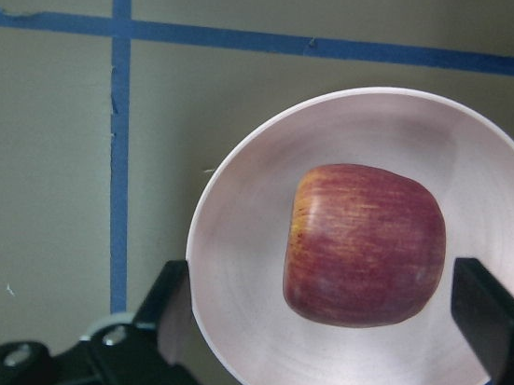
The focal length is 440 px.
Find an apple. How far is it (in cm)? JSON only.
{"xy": [367, 243], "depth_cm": 17.4}
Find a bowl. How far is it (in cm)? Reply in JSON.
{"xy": [416, 134], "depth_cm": 23.0}
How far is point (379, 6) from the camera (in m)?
0.224
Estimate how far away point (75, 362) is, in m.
0.097
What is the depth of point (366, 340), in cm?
26.6
